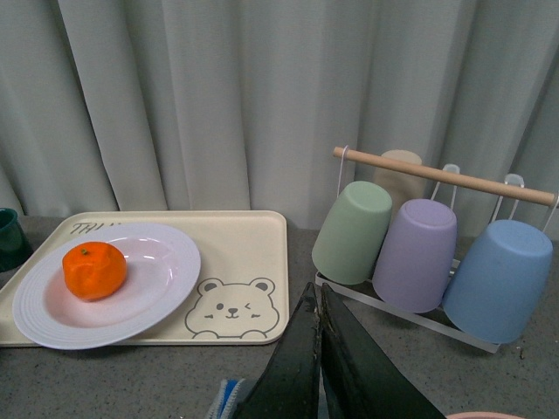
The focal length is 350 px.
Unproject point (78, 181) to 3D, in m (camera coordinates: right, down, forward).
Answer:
(-0.336, -0.054, 0.576)

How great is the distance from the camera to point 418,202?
1.171 ft

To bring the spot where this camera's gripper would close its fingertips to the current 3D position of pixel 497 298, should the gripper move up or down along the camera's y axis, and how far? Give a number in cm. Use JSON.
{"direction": "down", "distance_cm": 5.5}

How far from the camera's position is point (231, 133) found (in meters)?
0.521

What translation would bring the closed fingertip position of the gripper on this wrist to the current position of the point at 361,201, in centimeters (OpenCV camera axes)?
(7.8, -3.6, 26.8)

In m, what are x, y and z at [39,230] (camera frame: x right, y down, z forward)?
(-0.419, 0.030, 0.601)

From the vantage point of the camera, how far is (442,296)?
38.0 cm

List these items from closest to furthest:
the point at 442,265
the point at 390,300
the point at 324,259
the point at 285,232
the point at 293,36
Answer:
the point at 442,265 → the point at 390,300 → the point at 324,259 → the point at 293,36 → the point at 285,232

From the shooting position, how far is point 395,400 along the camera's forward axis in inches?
2.39

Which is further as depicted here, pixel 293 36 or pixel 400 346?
pixel 293 36

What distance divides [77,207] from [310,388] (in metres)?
0.661

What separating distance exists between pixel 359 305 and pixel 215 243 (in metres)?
0.242

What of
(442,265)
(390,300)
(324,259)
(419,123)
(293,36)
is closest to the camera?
(442,265)

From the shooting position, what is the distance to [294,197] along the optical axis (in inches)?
22.92

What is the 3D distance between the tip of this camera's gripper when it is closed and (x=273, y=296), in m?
0.376

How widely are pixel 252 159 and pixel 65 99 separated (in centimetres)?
28.4

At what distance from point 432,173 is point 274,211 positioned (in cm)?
28.3

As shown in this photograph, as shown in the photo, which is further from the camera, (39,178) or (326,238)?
(39,178)

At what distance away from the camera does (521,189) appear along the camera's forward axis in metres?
0.361

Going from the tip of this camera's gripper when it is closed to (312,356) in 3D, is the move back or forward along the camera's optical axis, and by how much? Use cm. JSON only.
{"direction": "back", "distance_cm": 2.9}

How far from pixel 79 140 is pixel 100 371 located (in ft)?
1.127

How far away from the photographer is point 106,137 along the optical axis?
51.3cm

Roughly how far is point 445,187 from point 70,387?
1.585 feet

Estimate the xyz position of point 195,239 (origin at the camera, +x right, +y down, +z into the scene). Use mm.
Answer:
(-138, 42, 567)

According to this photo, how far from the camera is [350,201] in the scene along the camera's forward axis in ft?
1.212

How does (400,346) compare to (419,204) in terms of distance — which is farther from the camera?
(400,346)

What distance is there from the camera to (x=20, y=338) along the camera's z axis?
40.2cm
